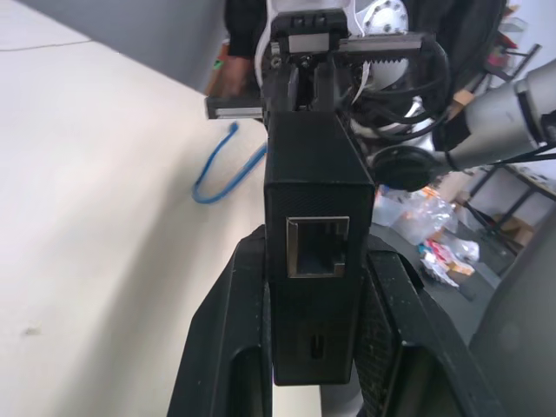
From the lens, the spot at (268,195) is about 6.7 cm away.
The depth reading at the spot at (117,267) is 22.1 cm.
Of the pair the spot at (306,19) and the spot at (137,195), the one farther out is the spot at (137,195).
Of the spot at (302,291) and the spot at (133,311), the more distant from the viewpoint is the spot at (133,311).
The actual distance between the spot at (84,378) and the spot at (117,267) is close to 7.5 cm.
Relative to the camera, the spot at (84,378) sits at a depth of 16.0 cm.
